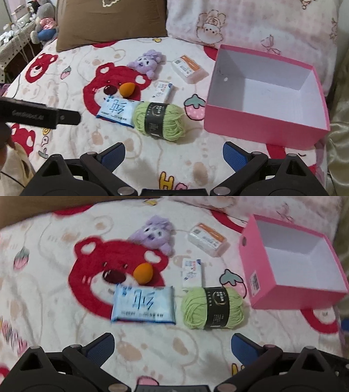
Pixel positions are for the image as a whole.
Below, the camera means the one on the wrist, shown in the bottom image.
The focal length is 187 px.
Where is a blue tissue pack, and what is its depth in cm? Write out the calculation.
Location: (143, 305)
Opposite edges: (113, 303), (174, 305)
Size in pixels = √((174 - 113)² + (305 - 303)²) = 61 px
Real size ≈ 12.2 cm
Depth = focal length × real size / size in pixels = 187 × 12.2 / 61 = 37.4 cm
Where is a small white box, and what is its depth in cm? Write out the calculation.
Location: (192, 271)
Opposite edges: (181, 274), (202, 272)
Size in pixels = √((202 - 181)² + (274 - 272)²) = 21 px
Real size ≈ 4.8 cm
Depth = focal length × real size / size in pixels = 187 × 4.8 / 21 = 42.7 cm
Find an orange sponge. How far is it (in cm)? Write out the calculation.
Location: (143, 273)
Opposite edges: (134, 278), (153, 268)
Size in pixels = √((153 - 134)² + (278 - 268)²) = 21 px
Real size ≈ 4.5 cm
Depth = focal length × real size / size in pixels = 187 × 4.5 / 21 = 40.1 cm
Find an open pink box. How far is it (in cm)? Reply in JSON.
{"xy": [291, 267], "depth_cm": 46.2}
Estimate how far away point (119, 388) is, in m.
0.060
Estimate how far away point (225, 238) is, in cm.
44.8
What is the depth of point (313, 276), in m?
0.454
